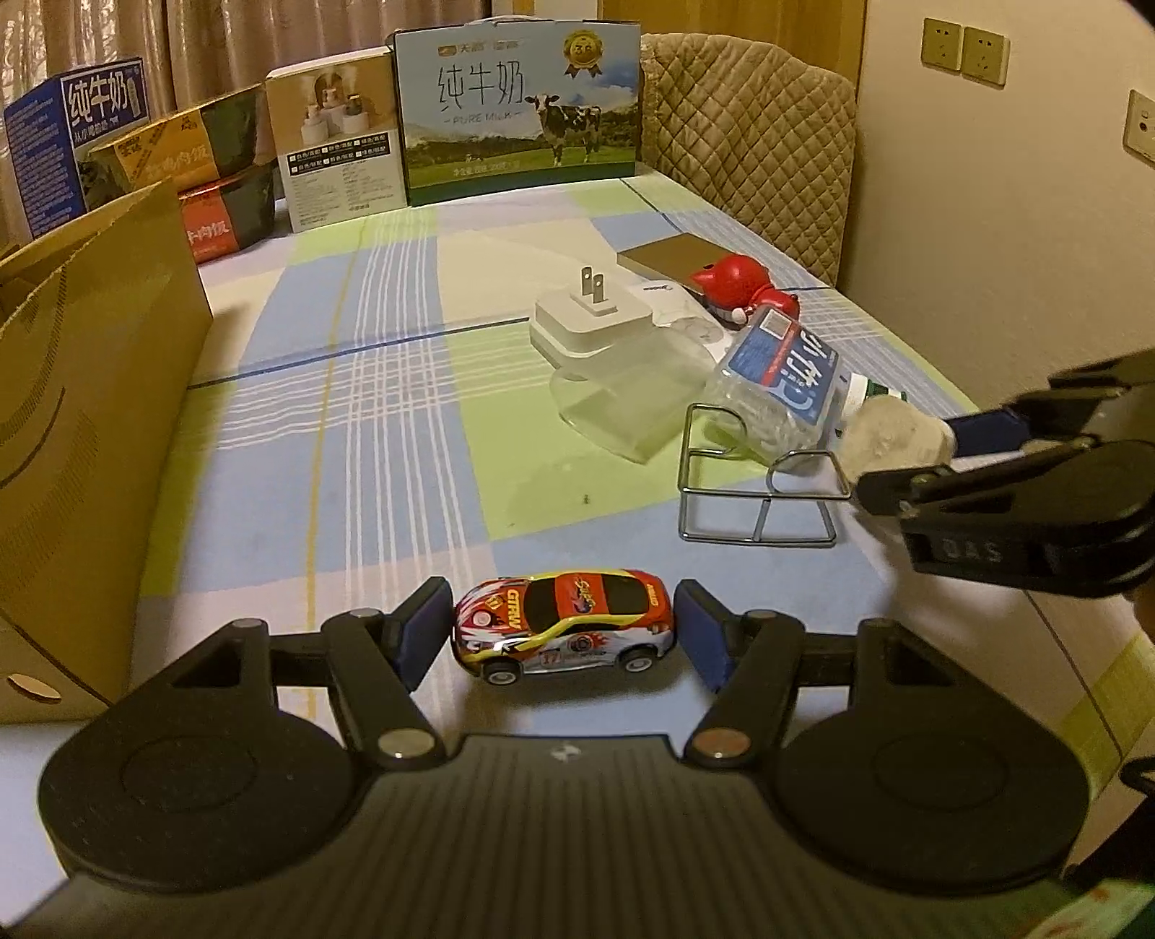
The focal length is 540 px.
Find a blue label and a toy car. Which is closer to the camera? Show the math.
Blue label: at (779, 357), depth ≈ 24.0 cm
Toy car: at (563, 620), depth ≈ 13.5 cm
Comparison: 13.5 < 24.0
Answer: toy car
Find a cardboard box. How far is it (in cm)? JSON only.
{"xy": [330, 109], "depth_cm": 41.9}
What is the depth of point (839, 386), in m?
0.247
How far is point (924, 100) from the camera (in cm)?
58.0
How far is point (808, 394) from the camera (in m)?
0.229
